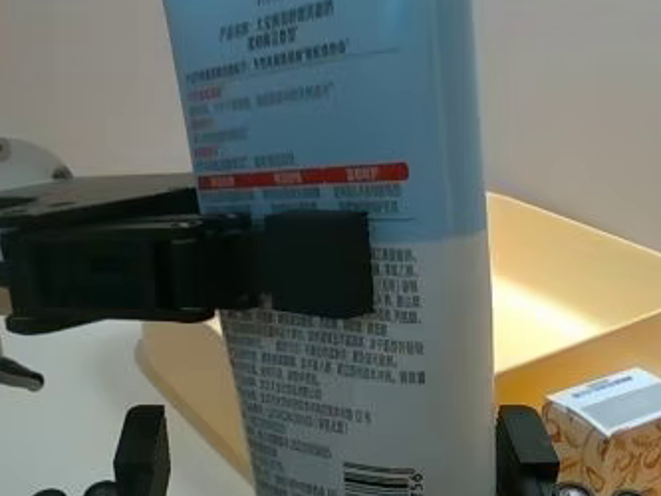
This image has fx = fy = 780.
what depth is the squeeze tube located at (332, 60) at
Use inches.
about 5.2 in
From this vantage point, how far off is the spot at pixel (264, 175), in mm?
about 147 mm
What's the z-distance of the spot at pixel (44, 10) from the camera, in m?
about 0.754 m
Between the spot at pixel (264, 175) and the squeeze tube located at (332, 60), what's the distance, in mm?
about 26 mm
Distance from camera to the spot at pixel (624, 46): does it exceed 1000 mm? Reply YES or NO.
NO
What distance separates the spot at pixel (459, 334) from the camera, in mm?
about 136 mm
